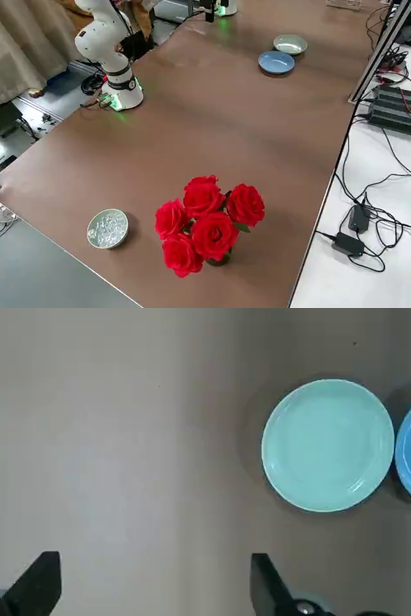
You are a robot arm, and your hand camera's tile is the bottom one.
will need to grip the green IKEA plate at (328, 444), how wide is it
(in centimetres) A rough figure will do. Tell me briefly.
Maybe 20 centimeters.
